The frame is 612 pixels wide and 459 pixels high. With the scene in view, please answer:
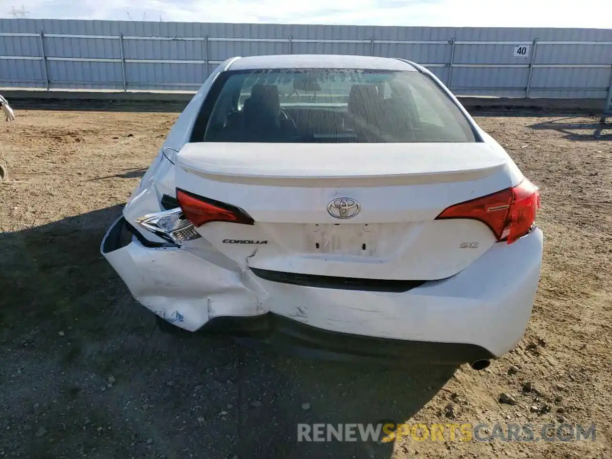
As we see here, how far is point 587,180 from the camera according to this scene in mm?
6621

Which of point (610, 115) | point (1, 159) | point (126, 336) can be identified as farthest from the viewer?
point (610, 115)

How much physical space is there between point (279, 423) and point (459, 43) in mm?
16361

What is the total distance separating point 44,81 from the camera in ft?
52.9

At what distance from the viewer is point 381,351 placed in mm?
2039

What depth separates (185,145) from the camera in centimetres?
233

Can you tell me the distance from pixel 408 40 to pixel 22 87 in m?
12.6

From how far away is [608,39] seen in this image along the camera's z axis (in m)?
16.6

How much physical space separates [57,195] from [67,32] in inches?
508

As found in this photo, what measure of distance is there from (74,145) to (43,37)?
31.7 feet

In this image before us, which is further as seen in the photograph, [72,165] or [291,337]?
[72,165]

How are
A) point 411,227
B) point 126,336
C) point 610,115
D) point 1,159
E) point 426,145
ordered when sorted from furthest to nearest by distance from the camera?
point 610,115
point 1,159
point 126,336
point 426,145
point 411,227

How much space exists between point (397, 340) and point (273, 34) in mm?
15575

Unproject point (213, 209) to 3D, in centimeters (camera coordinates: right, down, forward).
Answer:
(-36, -8, 194)

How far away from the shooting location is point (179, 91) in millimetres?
16359

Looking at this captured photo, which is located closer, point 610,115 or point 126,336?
point 126,336

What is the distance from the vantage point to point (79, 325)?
301cm

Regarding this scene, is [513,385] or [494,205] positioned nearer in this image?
[494,205]

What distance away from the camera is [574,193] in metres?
5.96

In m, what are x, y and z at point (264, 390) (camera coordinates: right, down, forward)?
(-0.21, 0.80, 2.52)

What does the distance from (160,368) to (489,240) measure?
1.77 metres

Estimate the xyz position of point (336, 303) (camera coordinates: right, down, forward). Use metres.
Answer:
(0.12, 0.29, 1.98)

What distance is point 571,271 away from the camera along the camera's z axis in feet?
12.7
